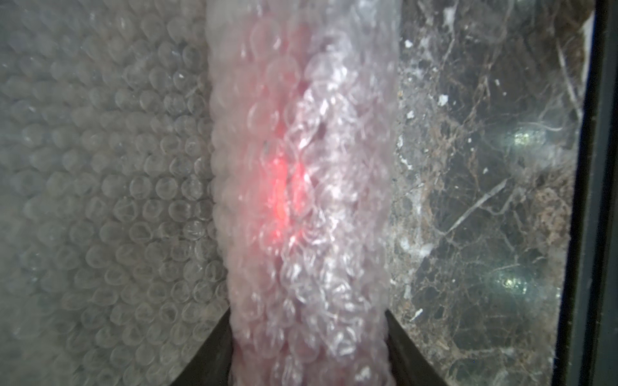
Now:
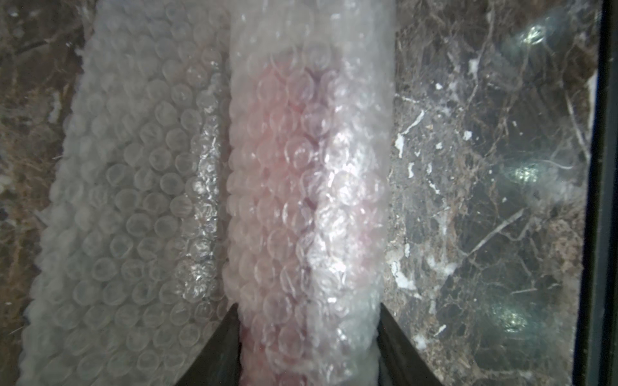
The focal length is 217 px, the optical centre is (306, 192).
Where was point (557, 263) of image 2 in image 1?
[543, 235]
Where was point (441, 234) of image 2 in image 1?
[415, 214]
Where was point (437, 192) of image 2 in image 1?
[410, 168]
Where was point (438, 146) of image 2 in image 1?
[410, 115]
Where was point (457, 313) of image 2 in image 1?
[434, 296]
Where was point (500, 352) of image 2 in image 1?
[481, 331]
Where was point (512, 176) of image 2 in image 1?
[495, 144]
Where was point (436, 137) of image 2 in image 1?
[407, 104]
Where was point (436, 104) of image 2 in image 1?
[406, 65]
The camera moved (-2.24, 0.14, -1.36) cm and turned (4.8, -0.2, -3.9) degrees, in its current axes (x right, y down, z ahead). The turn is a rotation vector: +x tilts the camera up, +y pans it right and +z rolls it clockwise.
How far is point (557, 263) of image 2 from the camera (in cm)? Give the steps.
In image 1: (543, 235)
Lens distortion: small
Corrected for the turn = (543, 235) rotated by (-4.8, 0.2, 3.9) degrees = (546, 271)
Disparity in x = 546 - 557 = -11 px
Pixels from centre = 546 - 306 = 240 px
Depth = (focal length × move right - pixels from centre × move ahead) / disparity = (217 × (-2.24) - 240 × (-1.36)) / (-11) = (-486.08 - (-326.4)) / (-11) = -159.68 / (-11) = 14.5 cm
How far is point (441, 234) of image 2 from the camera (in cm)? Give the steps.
In image 1: (415, 214)
Lens distortion: small
Corrected for the turn = (415, 214) rotated by (-4.8, 0.2, 3.9) degrees = (415, 240)
Disparity in x = 415 - 441 = -26 px
Pixels from centre = 415 - 306 = 109 px
Depth = (focal length × move right - pixels from centre × move ahead) / disparity = (217 × (-2.24) - 109 × (-1.36)) / (-26) = (-486.08 - (-148.24)) / (-26) = -337.84 / (-26) = 13.0 cm
